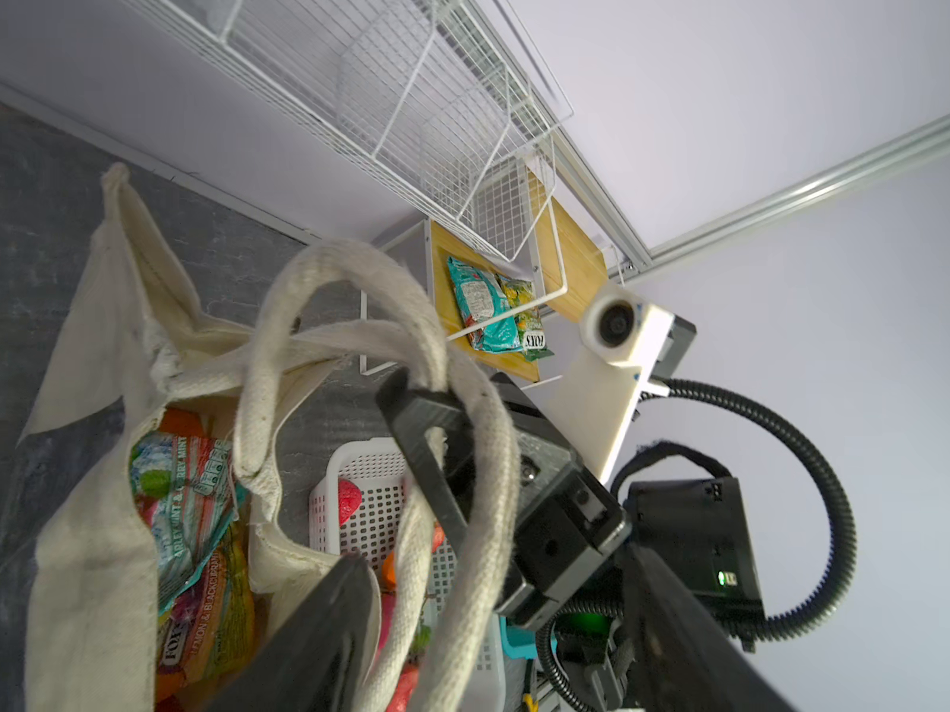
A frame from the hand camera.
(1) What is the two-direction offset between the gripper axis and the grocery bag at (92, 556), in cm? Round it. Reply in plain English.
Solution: The gripper should go 18 cm to the left and 7 cm down.
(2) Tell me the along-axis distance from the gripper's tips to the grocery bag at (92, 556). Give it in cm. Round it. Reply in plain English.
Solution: It's 6 cm.
